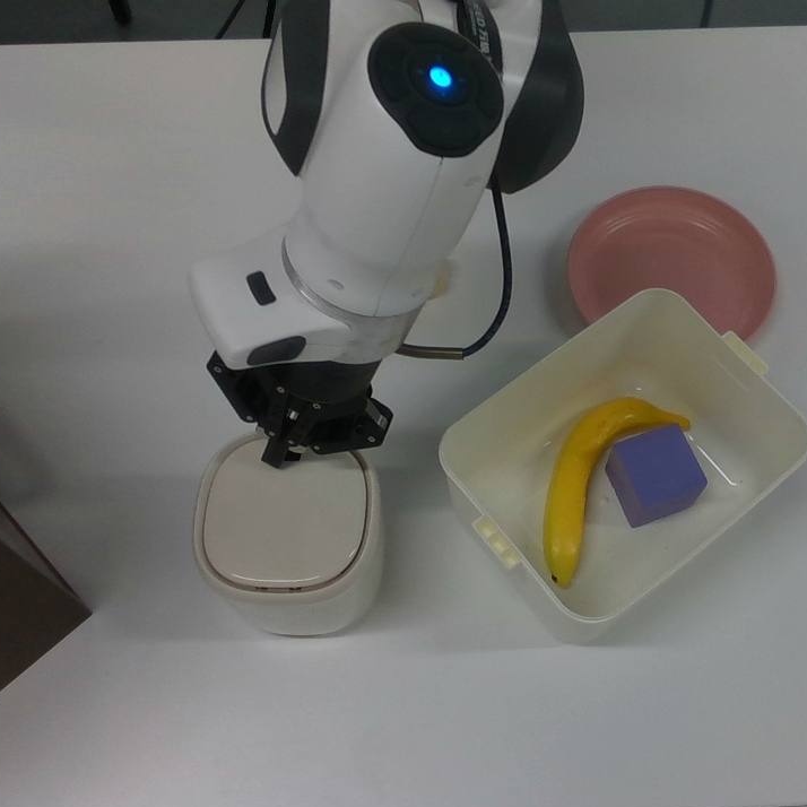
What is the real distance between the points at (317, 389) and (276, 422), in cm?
8.5
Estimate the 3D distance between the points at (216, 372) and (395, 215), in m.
0.234
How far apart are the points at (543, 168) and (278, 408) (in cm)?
23.4
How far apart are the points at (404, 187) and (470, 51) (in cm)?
7.5
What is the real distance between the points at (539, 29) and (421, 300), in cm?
16.6
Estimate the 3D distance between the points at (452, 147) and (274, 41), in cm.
15.1
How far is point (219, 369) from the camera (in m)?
0.653
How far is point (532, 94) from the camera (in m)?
0.552
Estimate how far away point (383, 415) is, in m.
0.681
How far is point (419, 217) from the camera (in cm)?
47.6
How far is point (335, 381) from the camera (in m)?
0.598
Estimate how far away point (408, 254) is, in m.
0.497
